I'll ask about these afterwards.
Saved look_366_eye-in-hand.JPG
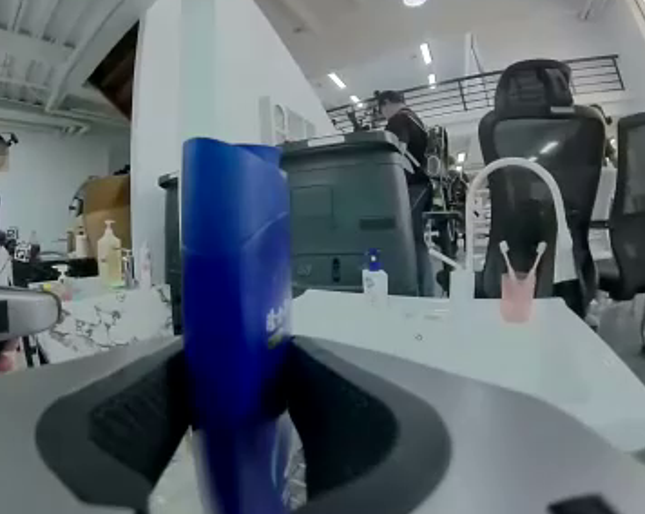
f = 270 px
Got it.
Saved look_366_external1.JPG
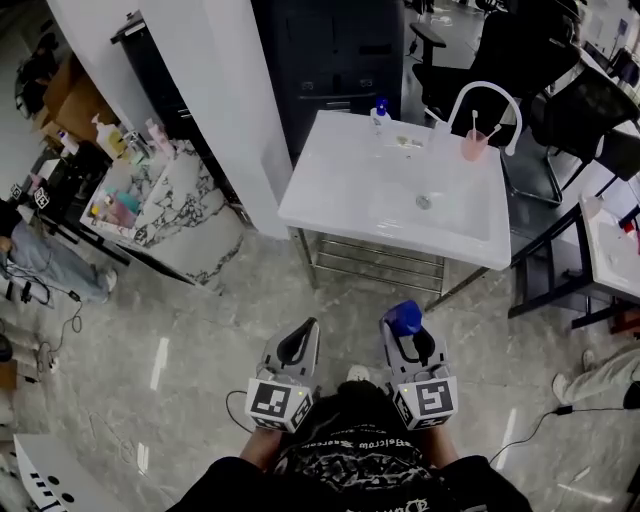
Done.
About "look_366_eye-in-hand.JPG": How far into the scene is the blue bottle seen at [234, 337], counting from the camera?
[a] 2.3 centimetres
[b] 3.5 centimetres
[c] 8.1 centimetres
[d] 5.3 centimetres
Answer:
[c] 8.1 centimetres
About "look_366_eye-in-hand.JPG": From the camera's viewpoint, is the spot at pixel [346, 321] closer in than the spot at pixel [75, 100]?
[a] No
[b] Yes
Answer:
[b] Yes
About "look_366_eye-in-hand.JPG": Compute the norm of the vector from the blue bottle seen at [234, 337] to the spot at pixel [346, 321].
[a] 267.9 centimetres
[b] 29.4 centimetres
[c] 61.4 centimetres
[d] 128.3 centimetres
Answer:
[c] 61.4 centimetres
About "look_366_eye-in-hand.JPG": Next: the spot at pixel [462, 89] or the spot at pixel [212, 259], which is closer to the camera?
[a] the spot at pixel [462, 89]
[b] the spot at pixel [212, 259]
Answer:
[b] the spot at pixel [212, 259]
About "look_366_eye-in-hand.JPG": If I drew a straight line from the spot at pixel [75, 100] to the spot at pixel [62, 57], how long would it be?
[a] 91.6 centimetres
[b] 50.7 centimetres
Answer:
[a] 91.6 centimetres
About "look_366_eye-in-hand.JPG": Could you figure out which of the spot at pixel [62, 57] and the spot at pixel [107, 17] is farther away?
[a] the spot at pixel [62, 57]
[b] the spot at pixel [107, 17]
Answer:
[a] the spot at pixel [62, 57]
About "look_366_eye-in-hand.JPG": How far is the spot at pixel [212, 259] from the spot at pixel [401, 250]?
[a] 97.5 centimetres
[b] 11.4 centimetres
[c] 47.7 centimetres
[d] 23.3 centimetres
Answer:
[a] 97.5 centimetres
